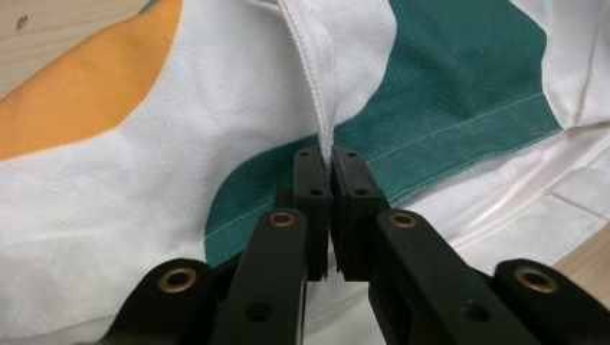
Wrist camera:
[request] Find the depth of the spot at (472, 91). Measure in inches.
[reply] The camera is 7.0 inches from the spot at (472, 91).
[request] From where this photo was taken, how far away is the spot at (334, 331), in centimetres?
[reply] Its depth is about 13.4 centimetres.
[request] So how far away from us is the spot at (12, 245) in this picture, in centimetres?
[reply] I'd estimate 11.6 centimetres.
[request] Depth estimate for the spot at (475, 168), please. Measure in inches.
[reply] Close to 6.8 inches.
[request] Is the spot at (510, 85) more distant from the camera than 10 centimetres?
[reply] Yes.
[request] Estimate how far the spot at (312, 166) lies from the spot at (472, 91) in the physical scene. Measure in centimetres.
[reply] Around 13.2 centimetres.
